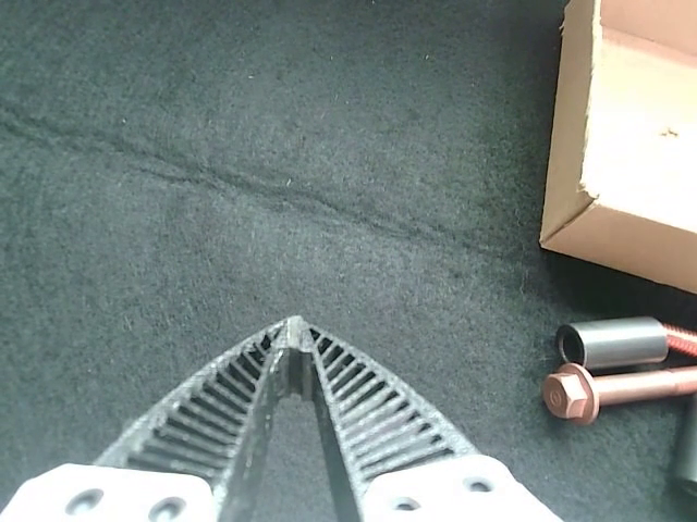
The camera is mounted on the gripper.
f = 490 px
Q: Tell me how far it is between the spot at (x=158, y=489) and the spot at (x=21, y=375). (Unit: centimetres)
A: About 11 centimeters
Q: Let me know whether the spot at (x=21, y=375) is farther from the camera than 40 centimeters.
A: No
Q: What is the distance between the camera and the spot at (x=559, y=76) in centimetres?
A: About 22 centimeters
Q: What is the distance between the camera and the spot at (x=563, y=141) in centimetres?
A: About 19 centimeters
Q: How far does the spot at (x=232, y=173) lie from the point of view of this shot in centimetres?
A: About 19 centimeters
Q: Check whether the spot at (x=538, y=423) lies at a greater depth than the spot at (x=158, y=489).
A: Yes
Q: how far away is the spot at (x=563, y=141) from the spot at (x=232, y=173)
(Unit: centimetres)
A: About 13 centimeters
